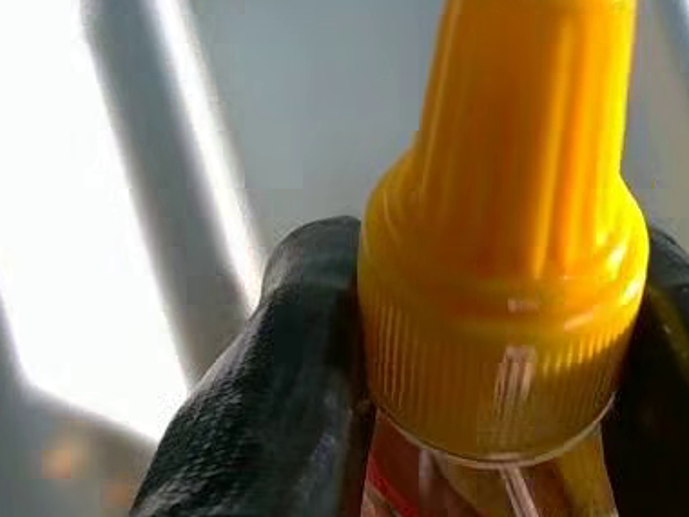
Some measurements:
The yellow cap seen at (503, 182) sits 5.8 cm from the camera.
Straight-line distance, the yellow cap seen at (503, 182) to pixel (432, 222): 0.8 cm.
From the look of it, pixel (368, 414) is 7.5 cm from the camera.
Pixel (561, 427) sits 7.1 cm from the camera.
The estimated depth of pixel (262, 323) from the camera is 6.9 cm.
A straight line from pixel (561, 427) to pixel (490, 467) would be 0.9 cm long.
